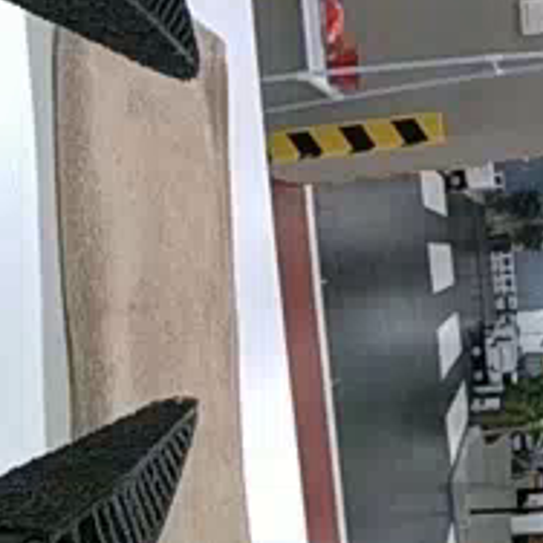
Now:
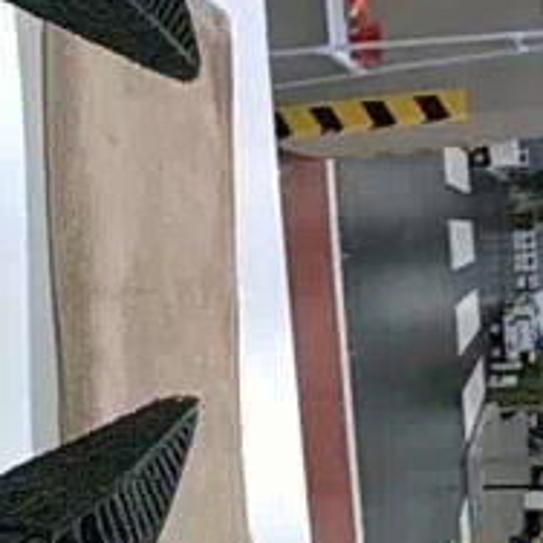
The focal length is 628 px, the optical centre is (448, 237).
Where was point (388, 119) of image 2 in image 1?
[367, 144]
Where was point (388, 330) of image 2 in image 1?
[371, 354]
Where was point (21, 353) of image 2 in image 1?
[35, 370]
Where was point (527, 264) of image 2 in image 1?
[505, 285]
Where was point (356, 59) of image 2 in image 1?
[335, 84]
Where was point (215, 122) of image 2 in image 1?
[211, 143]
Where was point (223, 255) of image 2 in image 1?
[223, 274]
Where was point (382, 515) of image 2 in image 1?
out of view
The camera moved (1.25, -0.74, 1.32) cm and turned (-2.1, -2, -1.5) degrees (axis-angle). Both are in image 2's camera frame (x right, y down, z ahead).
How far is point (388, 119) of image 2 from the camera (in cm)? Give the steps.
In image 1: (367, 144)
Lens distortion: small
Corrected for the turn = (367, 144) rotated by (2.1, 2, 1.5) degrees = (392, 119)
Parallax in x = 392 - 388 = 4 px, too small to triangulate
Estimated depth: about 216.4 cm
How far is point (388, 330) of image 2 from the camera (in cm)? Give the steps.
In image 1: (371, 354)
Lens distortion: small
Corrected for the turn = (371, 354) rotated by (2.1, 2, 1.5) degrees = (391, 328)
Parallax in x = 391 - 388 = 3 px, too small to triangulate
Estimated depth: about 414.4 cm
